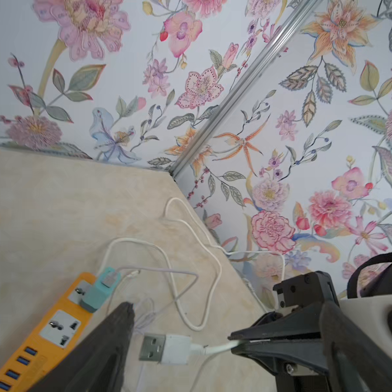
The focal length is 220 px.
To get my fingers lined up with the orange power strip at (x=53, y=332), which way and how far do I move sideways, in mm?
213 mm to the left

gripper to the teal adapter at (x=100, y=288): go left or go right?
left

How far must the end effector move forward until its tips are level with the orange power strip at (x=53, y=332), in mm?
about 104 mm

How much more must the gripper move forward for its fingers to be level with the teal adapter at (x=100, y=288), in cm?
about 14.7 cm

